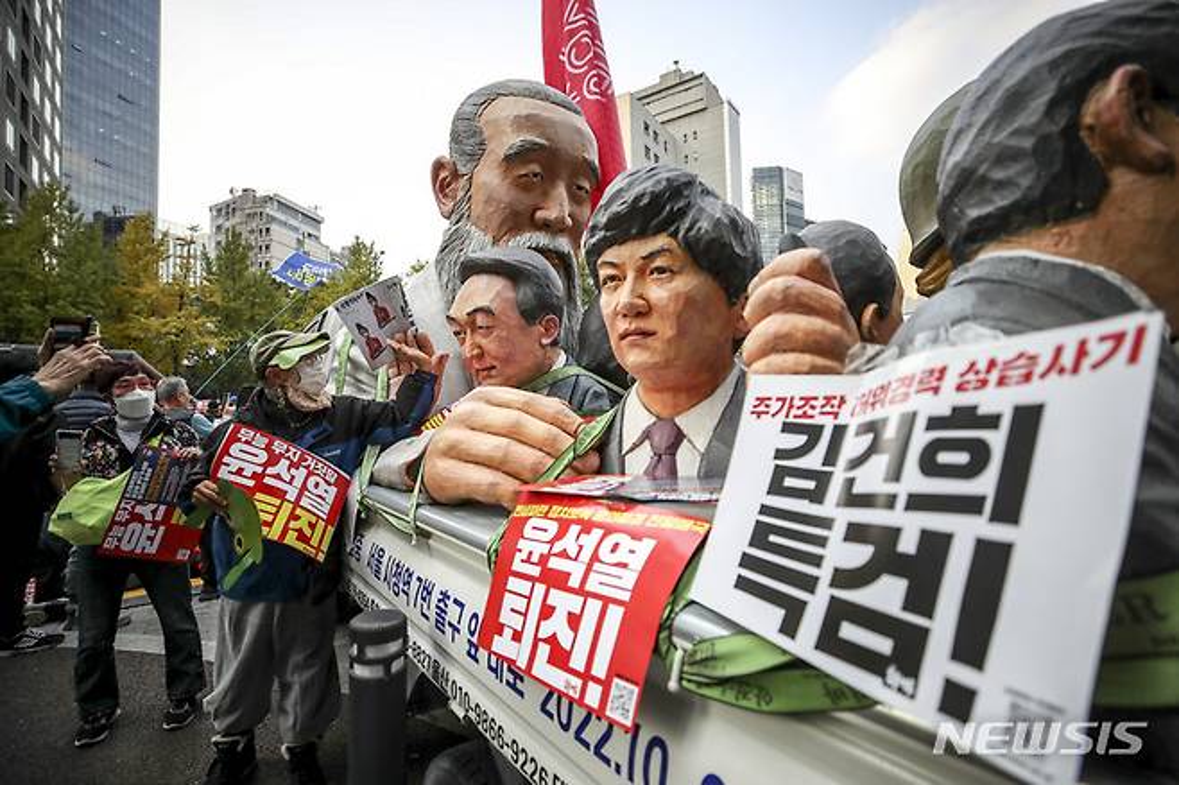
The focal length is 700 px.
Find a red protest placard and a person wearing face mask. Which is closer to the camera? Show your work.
Red protest placard: pixel (586, 594), depth ≈ 125.9 cm
Person wearing face mask: pixel (113, 570), depth ≈ 306.5 cm
Compare the depths: 125.9 < 306.5
Answer: red protest placard
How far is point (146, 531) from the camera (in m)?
2.99
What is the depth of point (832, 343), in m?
1.23
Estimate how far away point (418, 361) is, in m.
2.69
